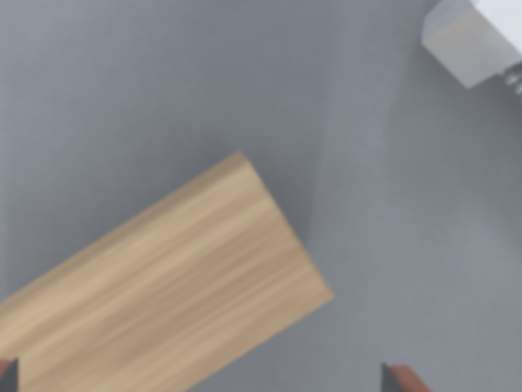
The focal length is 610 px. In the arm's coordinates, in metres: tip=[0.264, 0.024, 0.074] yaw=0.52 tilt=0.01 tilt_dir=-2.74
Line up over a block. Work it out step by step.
Block: pixel (144, 315)
Where the gripper would land: (201, 331)
Offset right in the image: about -0.012 m
Offset up in the image: about 0.003 m
Image right, in the arm's axes = (cos(yaw), sin(yaw)) = (cos(0.52), sin(0.52)) = (0.868, 0.497)
Image up, in the arm's axes = (-sin(yaw), cos(yaw)) = (-0.497, 0.868)
Move = offset right * image right + offset up * image up = -0.012 * (0.868, 0.497) + 0.003 * (-0.497, 0.868) = (-0.012, -0.003) m
Target = tip + move = (0.264, 0.024) + (-0.012, -0.003) = (0.252, 0.021) m
Distance to move = sqrt((-0.012)^2 + (-0.003)^2) = 0.012 m
Lined up to begin with (within 0.02 m)? 0.012 < 0.02, so yes
